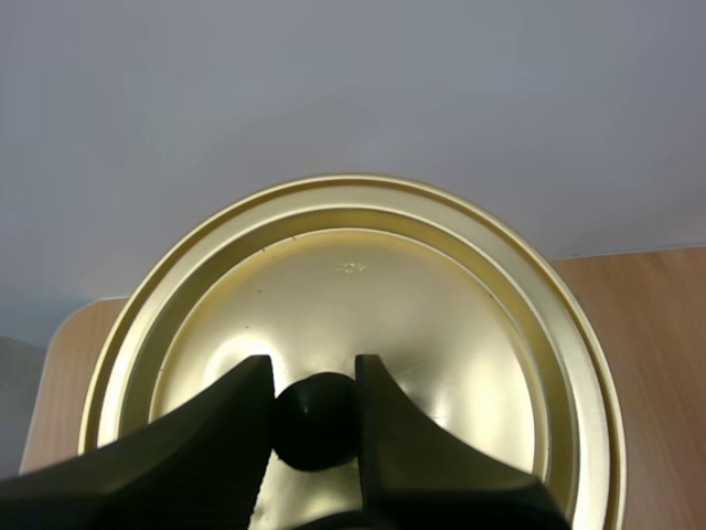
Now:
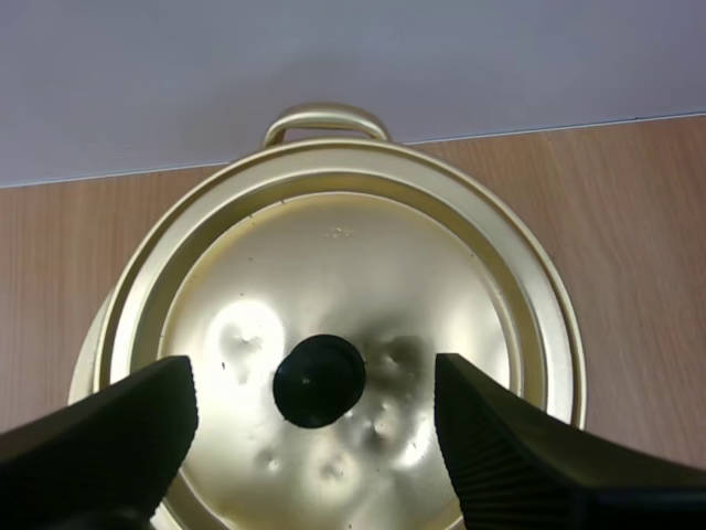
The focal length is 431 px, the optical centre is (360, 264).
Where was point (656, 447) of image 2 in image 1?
hidden
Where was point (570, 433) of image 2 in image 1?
on the gripper
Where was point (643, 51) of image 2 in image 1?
[556, 224]
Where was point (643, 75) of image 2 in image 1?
[564, 234]
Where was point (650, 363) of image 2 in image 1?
hidden
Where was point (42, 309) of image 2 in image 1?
hidden
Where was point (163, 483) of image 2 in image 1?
on the gripper
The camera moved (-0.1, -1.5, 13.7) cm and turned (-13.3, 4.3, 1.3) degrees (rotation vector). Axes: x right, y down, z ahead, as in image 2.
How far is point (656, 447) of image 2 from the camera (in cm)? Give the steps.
Same point in image 1: hidden, so can't triangulate
Estimated depth ≈ 21.9 cm
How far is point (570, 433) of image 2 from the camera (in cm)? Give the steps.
Same point in image 1: it moves with the camera, so can't triangulate
Estimated depth ≈ 7.1 cm
